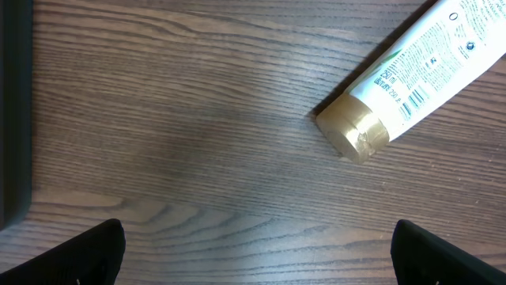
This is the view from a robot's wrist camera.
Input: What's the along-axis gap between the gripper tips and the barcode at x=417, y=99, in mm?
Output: 96 millimeters
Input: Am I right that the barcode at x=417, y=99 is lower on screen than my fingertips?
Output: no
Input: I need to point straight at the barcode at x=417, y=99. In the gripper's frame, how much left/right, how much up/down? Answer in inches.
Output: right 4.3 inches, up 0.9 inches
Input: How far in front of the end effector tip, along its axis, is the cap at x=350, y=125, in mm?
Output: 89 millimeters
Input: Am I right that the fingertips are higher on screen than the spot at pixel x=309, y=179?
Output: no
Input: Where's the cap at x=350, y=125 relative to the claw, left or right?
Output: right
